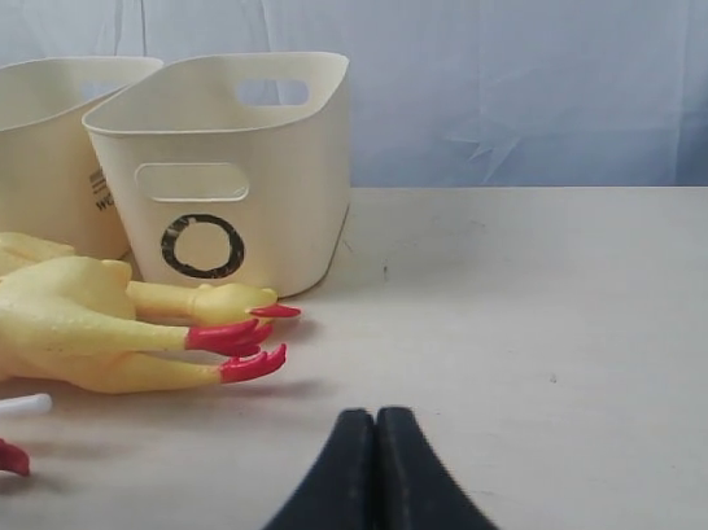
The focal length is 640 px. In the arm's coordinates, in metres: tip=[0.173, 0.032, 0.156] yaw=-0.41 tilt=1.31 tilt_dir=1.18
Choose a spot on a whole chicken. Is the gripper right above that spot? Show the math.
Whole chicken: pixel (68, 325)
Where the gripper would land: below the image
Gap right in the image ≈ -0.184 m
Gap up in the image ≈ 0.215 m
Image right, in the arm's axes = (cos(yaw), sin(yaw)) = (cos(-0.41), sin(-0.41)) = (0.917, -0.399)
Image up, in the arm's axes = (-sin(yaw), cos(yaw)) = (0.399, 0.917)
Move = gap right × image right + gap up × image up = -0.184 × (0.917, -0.399) + 0.215 × (0.399, 0.917) = (-0.083, 0.271) m
Goal = tip + move = (0.173, 0.032) + (-0.083, 0.271) = (0.090, 0.303) m
Length of the move = √((-0.083)² + 0.271²) = 0.283 m
Lined up (within 0.02 m)? 0.283 ≥ 0.02, so no
